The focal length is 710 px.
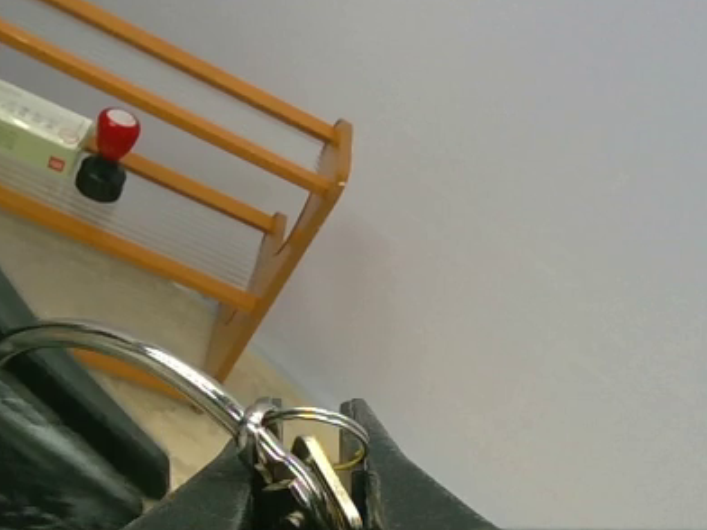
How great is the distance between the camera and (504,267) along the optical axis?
68.2cm

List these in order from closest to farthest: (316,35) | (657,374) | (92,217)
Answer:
(92,217) → (657,374) → (316,35)

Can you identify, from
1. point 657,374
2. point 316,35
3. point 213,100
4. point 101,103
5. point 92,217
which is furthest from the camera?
point 101,103

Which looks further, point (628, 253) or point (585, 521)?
point (585, 521)

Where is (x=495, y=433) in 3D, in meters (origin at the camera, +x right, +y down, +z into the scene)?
(0.148, 0.177, 0.738)

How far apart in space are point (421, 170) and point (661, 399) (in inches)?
12.07

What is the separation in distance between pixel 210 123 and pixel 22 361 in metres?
0.425

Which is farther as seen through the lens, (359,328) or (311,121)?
(359,328)

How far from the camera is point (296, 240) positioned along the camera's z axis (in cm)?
56.8

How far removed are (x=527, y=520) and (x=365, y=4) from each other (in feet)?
1.795

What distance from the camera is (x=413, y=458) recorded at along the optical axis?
31.25 inches

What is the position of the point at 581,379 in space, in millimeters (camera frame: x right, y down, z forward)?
(218, 110, 680)

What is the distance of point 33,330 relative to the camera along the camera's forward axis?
0.122 meters

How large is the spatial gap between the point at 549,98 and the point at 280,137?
0.753 ft

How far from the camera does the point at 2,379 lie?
0.114 metres

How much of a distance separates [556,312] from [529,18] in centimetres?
25.8

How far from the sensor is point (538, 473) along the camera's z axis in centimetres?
72.9

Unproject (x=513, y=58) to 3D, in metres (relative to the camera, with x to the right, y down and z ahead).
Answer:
(0.134, -0.173, 0.625)

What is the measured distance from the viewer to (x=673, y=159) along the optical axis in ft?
1.942

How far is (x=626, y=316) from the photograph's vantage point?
64.3 centimetres

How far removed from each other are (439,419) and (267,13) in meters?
0.451

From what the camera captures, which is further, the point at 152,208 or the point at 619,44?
the point at 152,208

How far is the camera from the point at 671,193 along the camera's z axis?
0.599m
